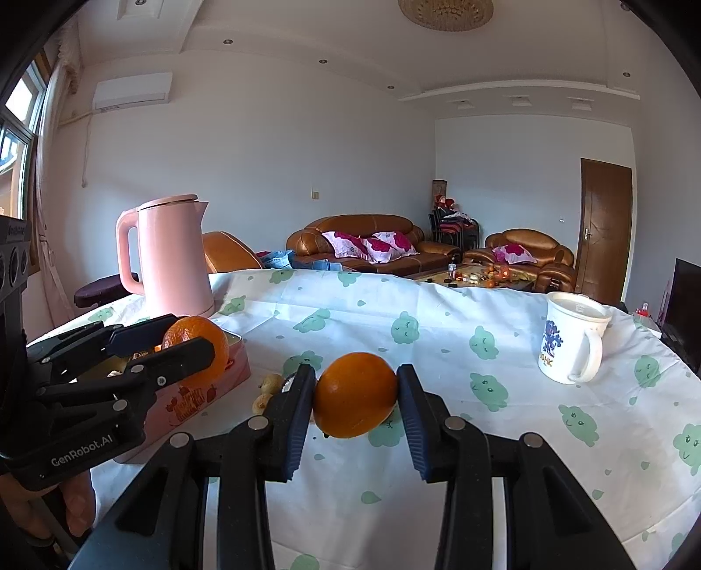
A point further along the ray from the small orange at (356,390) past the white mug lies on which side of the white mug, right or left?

right

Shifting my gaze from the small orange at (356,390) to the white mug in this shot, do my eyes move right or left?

right

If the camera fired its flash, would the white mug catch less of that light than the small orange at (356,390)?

yes

